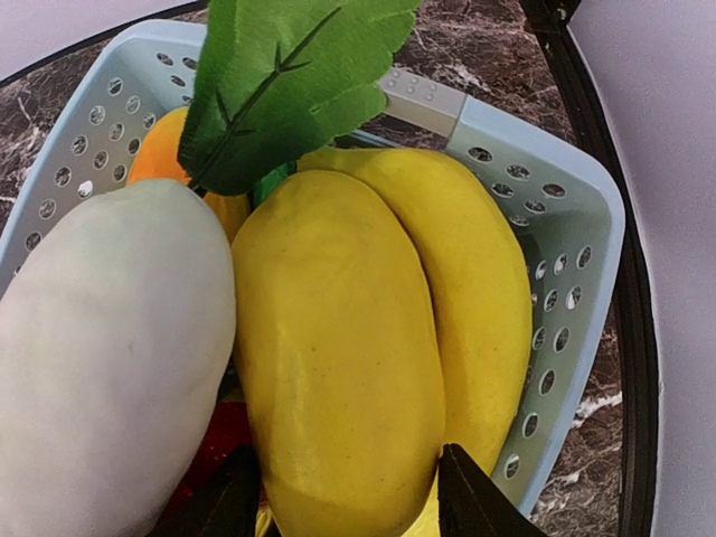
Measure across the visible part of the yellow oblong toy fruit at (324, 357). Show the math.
Real size ≈ 4.7 cm
Opposite edges: (238, 369), (435, 342)
Apparent size = √((435 − 238)² + (369 − 342)²) = 199 px
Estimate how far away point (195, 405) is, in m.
0.07
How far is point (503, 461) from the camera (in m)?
0.11
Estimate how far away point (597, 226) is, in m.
0.11
